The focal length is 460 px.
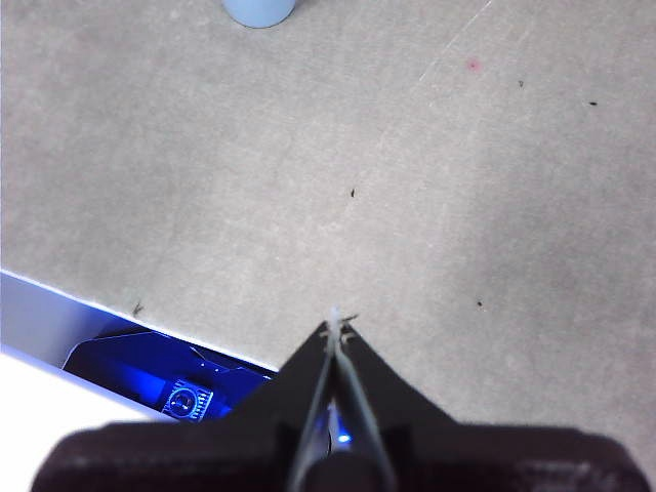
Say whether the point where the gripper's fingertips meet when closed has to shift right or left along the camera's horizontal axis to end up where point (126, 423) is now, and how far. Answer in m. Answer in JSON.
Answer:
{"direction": "left", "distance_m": 0.026}

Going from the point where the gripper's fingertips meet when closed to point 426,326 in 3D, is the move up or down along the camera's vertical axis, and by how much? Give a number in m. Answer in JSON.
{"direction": "down", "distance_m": 0.028}

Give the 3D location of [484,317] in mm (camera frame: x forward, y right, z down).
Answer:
(304, 97, 48)

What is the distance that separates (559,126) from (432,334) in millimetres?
175

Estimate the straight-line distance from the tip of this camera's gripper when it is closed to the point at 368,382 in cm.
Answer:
4.1

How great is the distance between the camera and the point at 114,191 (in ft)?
1.06

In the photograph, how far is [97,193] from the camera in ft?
1.06

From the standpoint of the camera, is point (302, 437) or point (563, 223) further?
point (563, 223)

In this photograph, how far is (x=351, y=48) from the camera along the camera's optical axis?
34.6 cm

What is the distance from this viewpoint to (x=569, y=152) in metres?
0.33

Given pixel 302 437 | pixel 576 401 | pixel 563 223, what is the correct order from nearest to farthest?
pixel 302 437 → pixel 576 401 → pixel 563 223

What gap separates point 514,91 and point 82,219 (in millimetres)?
318

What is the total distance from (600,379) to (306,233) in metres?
0.21

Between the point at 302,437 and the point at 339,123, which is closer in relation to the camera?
the point at 302,437

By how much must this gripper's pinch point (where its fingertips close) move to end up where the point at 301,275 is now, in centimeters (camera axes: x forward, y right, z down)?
(17.7, -2.3, -0.5)

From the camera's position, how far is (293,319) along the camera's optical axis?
1.000ft

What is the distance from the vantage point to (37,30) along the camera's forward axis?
35.0cm

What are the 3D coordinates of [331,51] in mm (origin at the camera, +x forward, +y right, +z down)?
(345, -3, -144)

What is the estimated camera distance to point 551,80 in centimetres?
33.8

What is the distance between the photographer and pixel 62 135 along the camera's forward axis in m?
0.33

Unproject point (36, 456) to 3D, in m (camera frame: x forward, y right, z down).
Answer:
(0.293, -0.191, 0.135)

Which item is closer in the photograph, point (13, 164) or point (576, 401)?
point (576, 401)

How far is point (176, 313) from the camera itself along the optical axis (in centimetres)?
30.5

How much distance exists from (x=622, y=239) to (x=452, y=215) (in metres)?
0.12

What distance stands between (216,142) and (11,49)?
6.92 inches

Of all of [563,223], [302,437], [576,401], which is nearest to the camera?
[302,437]

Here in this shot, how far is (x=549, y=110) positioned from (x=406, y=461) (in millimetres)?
332
